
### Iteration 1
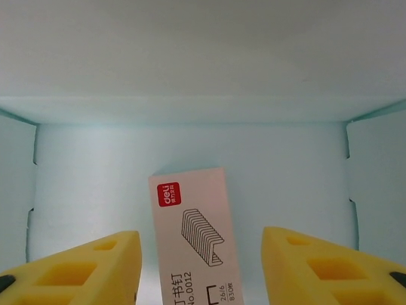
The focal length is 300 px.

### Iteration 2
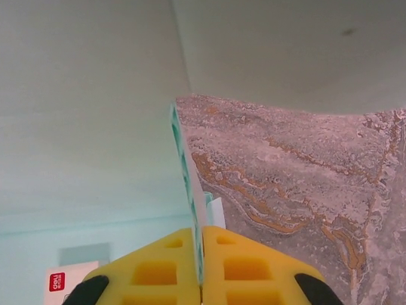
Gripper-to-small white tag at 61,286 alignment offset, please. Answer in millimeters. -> 78 millimetres left; 77 millimetres down
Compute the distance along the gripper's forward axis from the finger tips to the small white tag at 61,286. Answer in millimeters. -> 42 millimetres
